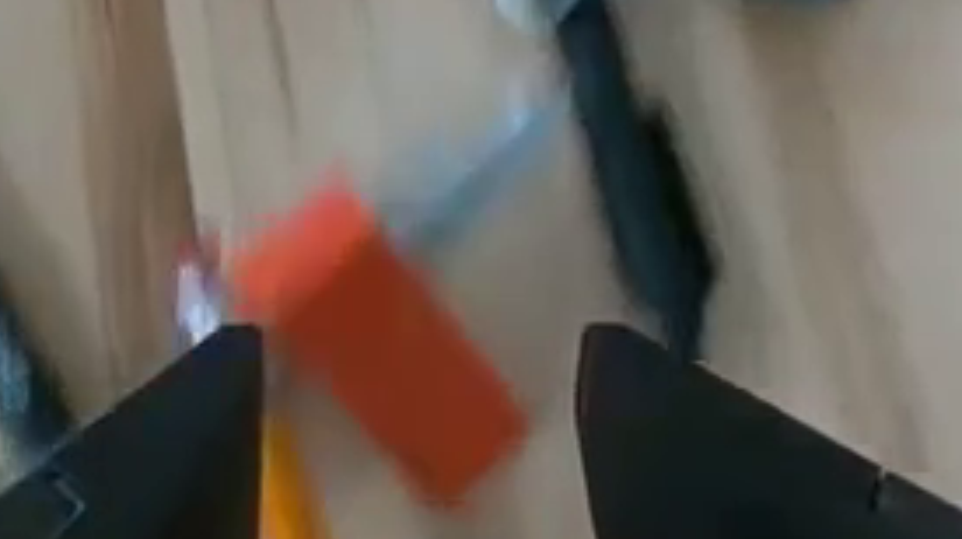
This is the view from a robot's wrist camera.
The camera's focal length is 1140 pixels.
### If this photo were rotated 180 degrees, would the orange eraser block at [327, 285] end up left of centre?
no

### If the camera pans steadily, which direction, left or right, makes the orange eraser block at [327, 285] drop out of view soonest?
right

